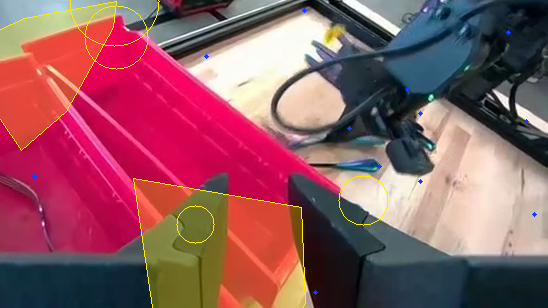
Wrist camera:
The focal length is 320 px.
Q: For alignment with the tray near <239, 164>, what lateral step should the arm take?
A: left 0.1 inches
